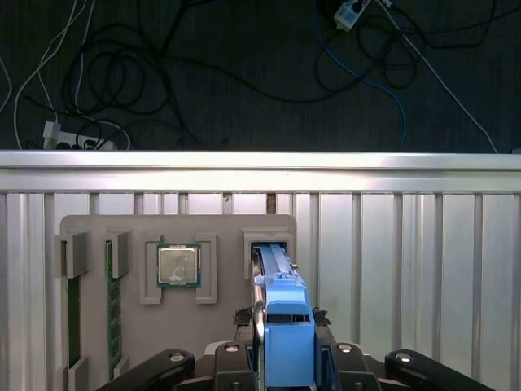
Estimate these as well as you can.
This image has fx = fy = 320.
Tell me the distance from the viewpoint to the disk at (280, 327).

Approximately 130 mm

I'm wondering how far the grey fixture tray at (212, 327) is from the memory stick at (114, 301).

Approximately 85 mm

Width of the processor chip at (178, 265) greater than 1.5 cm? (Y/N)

Y

